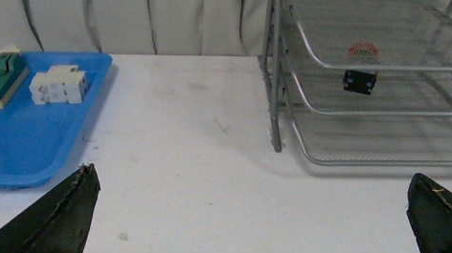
Width-wise, the white blocky component at pixel x=64, y=84 comes in at 85 mm.
